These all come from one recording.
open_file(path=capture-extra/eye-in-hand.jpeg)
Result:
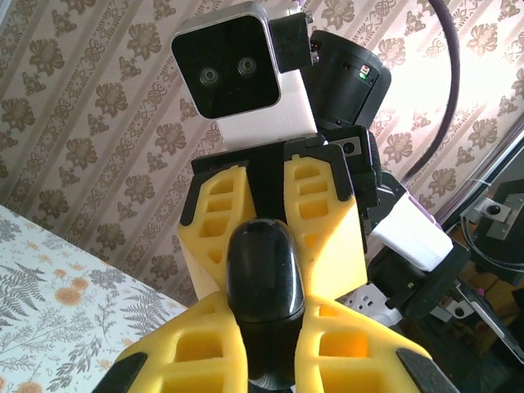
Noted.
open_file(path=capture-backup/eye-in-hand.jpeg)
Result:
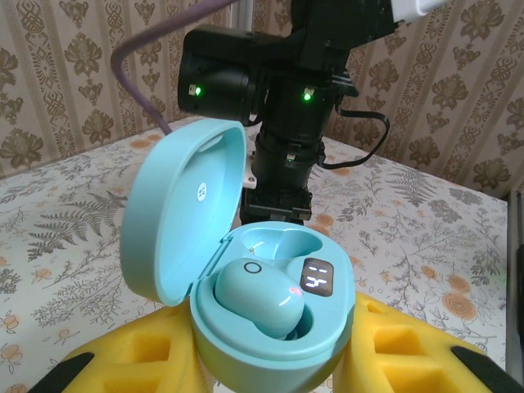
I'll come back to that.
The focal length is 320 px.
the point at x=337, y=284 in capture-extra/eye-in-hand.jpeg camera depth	4.0 inches
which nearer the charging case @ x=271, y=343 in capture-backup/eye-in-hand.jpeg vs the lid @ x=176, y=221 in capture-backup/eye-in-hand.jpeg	The charging case
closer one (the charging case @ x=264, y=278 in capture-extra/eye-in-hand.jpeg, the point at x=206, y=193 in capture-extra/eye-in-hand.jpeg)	The charging case @ x=264, y=278 in capture-extra/eye-in-hand.jpeg
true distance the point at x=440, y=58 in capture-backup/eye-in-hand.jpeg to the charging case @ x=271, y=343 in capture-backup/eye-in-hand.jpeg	29.2 inches
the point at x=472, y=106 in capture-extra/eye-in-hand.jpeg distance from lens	27.3 inches
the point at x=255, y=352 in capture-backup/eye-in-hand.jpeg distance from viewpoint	2.4 inches
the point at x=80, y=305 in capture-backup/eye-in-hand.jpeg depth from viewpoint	13.3 inches
